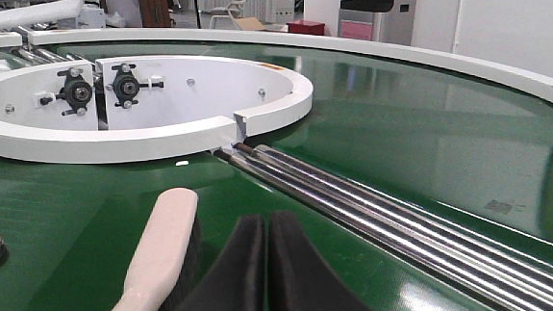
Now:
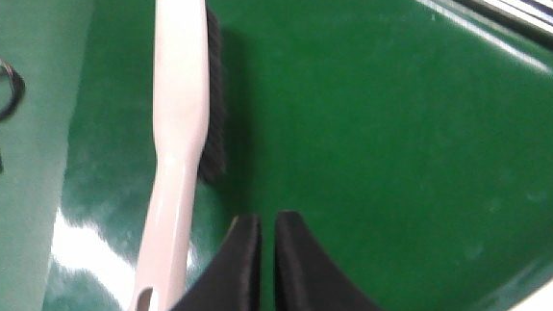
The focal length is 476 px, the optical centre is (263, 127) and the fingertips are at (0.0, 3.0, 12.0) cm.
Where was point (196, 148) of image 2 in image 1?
[163, 287]
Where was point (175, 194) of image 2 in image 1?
[134, 310]
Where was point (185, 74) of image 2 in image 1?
[167, 239]
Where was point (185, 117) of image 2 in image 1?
[159, 265]
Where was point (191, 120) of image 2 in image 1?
[164, 268]
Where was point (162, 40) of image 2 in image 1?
[154, 217]
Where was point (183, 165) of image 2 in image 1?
[147, 294]
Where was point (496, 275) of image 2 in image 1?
out of view
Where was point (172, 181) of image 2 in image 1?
[132, 303]
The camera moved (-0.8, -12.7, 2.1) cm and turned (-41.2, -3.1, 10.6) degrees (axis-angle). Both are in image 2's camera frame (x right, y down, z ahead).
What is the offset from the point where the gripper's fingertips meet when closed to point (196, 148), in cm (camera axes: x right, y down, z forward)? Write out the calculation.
Match in image 1: (163, 287)
Lens distortion: small
Without the rotation = (163, 287) rotated by (41.2, 3.1, -10.6) degrees = (187, -55)
Parallax in y = -55 - 148 = -203 px
Pixels from centre = -55 - 127 = -182 px
Depth = (focal length * move down - pixels from centre * move ahead) / parallax = (476 * (-12.7) - (-182) * 2.1) / (-203) = (-6045.2 - (-382.2)) / (-203) = -5663 / (-203) = 27.9 cm
Right of the camera = (x - centre x) * depth / focal length = (196 - 263) * 27.9 / 476 = -3.9 cm
Down from the camera = (y - centre y) * depth / focal length = (148 - 127) * 27.9 / 476 = 1.2 cm
Offset = (right, down, depth) - fingertips = (-3.9, 1.2, 27.9) - (0.0, 3.0, 12.0) = (-3.9, -1.8, 15.9) cm
Between the fingers? no
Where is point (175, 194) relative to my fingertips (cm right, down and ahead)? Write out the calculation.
Match in image 1: (134, 310)
Lens distortion: small
Without the rotation = (134, 310) rotated by (41.2, 3.1, -10.6) degrees = (167, -28)
Parallax in y = -28 - 194 = -222 px
Pixels from centre = -28 - 127 = -155 px
Depth = (focal length * move down - pixels from centre * move ahead) / parallax = (476 * (-12.7) - (-155) * 2.1) / (-222) = (-6045.2 - (-325.5)) / (-222) = -5719.7 / (-222) = 25.8 cm
Right of the camera = (x - centre x) * depth / focal length = (175 - 263) * 25.8 / 476 = -4.8 cm
Down from the camera = (y - centre y) * depth / focal length = (194 - 127) * 25.8 / 476 = 3.6 cm
Offset = (right, down, depth) - fingertips = (-4.8, 3.6, 25.8) - (0.0, 3.0, 12.0) = (-4.8, 0.6, 13.8) cm
Between the fingers? no
